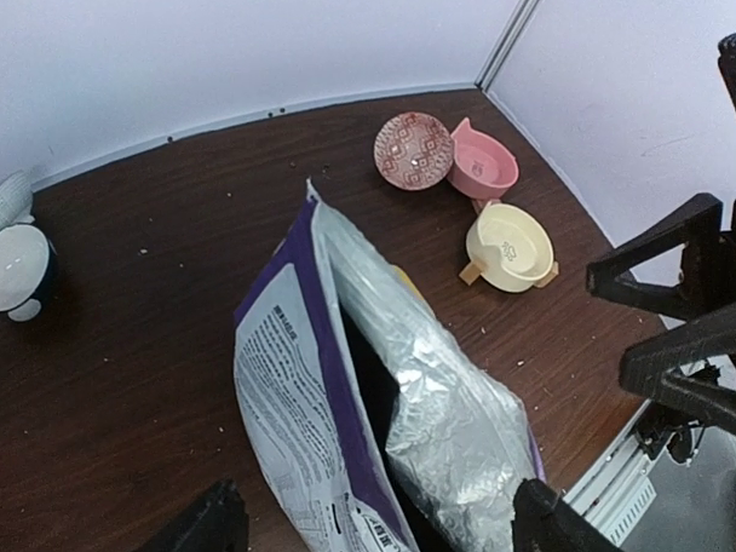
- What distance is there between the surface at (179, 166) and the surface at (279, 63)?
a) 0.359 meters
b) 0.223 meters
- b
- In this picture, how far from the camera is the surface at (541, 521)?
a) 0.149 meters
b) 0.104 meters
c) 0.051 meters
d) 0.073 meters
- d
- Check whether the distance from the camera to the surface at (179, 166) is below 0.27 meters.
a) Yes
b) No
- b
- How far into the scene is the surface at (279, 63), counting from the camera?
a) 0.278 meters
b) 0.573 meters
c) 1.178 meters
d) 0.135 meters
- b
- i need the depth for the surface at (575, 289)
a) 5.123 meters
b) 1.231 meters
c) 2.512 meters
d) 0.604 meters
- d
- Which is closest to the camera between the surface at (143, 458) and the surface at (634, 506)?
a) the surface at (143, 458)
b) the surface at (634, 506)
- a
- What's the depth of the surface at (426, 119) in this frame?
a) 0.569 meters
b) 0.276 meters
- a
